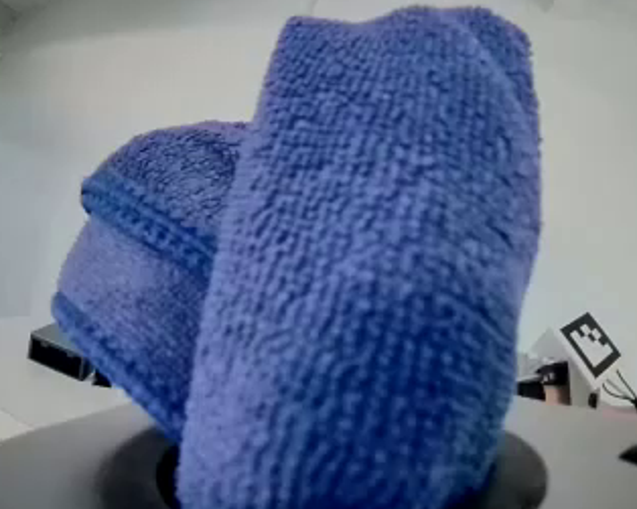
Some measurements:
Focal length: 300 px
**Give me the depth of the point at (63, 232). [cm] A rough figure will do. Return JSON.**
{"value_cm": 110}

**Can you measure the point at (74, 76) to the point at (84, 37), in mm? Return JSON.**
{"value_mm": 334}

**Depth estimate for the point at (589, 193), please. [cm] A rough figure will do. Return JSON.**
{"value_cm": 73}

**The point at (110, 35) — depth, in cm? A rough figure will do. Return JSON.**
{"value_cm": 125}

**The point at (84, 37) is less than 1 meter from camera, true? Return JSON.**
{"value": false}

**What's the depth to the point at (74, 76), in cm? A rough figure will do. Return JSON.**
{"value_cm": 126}

